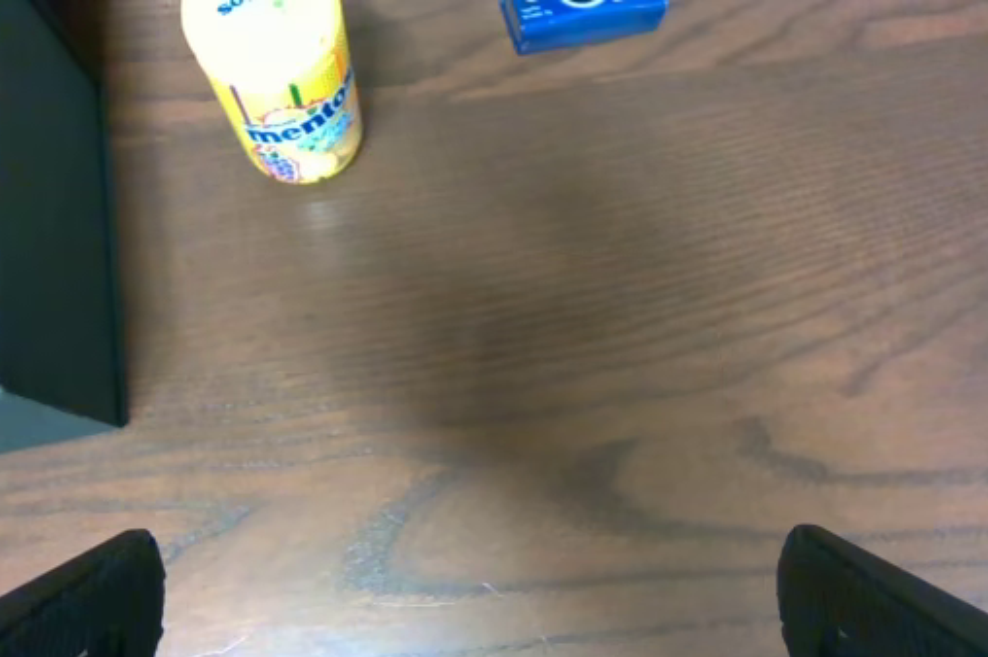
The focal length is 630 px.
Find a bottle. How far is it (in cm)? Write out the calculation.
Location: (282, 88)
Edges: (217, 97), (353, 73)
Span in the image = √((353 - 217)² + (97 - 73)²) = 138 px
True span ≈ 5.3 cm
Depth = focal length · true span / span in the image = 630 · 5.3 / 138 = 24.2 cm
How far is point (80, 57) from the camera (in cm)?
29.3
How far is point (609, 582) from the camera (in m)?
0.253
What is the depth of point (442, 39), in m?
0.325
